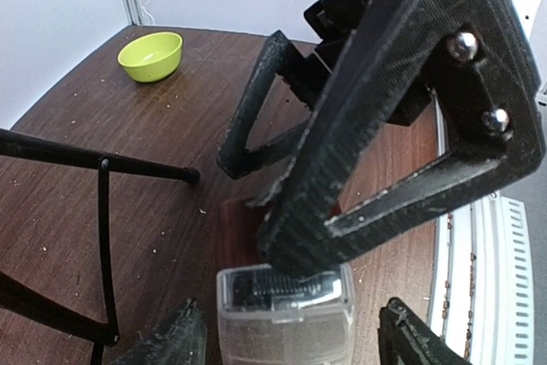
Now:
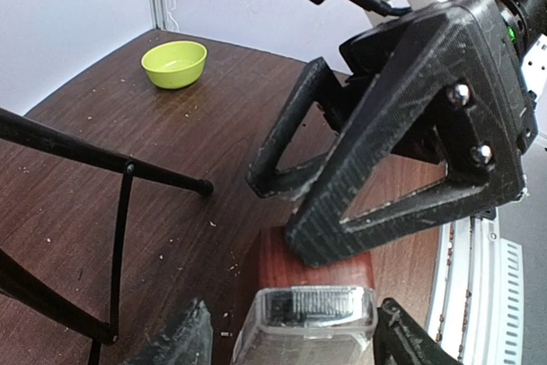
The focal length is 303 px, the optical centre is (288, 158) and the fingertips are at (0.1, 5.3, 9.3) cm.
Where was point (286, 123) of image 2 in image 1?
[249, 102]
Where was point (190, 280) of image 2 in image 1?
[186, 270]
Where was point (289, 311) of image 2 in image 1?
[250, 293]
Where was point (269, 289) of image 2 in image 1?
[228, 270]
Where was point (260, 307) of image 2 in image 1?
[221, 290]
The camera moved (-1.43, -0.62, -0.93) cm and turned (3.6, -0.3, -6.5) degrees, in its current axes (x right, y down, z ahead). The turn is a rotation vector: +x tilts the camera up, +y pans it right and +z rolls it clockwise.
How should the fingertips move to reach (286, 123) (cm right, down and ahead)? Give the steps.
Same point in image 1: (249, 102)
Lens distortion: small
Corrected for the turn = (249, 102) rotated by (-3.6, 0.3, 6.5) degrees = (256, 118)
Shift in x = 256 − 286 = -30 px
Pixels from centre = 256 − 288 = -32 px
Depth = (focal length × move right − pixels from centre × move ahead) / shift = (303 × (-1.43) − (-32) × (-0.93)) / (-30) = (-433.29 − 29.76) / (-30) = -463.05 / (-30) = 15.4 cm
Right of the camera = (x − centre x) × depth / focal length = (286 − 288) × 15.4 / 303 = -0.1 cm
Down from the camera = (y − centre y) × depth / focal length = (123 − 158) × 15.4 / 303 = -1.8 cm
Offset = (right, down, depth) − fingertips = (-0.1, -1.8, 15.4) − (0.1, 5.3, 9.3) = (-0.2, -7.1, 6.1) cm
If I closed now, would that point be between the fingertips? no
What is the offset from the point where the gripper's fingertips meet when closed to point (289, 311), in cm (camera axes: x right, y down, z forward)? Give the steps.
Same point in image 1: (250, 293)
Lens distortion: large, but it has little effect on this depth
Corrected for the turn = (250, 293) rotated by (-3.6, 0.3, 6.5) degrees = (234, 311)
Shift in x = 234 − 289 = -55 px
Pixels from centre = 234 − 288 = -54 px
Depth = (focal length × move right − pixels from centre × move ahead) / shift = (303 × (-1.43) − (-54) × (-0.93)) / (-55) = (-433.29 − 50.22) / (-55) = -483.51 / (-55) = 8.8 cm
Right of the camera ≈ 0.0 cm
Down from the camera ≈ 4.9 cm
Offset = (right, down, depth) − fingertips = (0.0, 4.9, 8.8) − (0.1, 5.3, 9.3) = (-0.1, -0.4, -0.5) cm
If I closed now, would that point be between the fingertips? yes
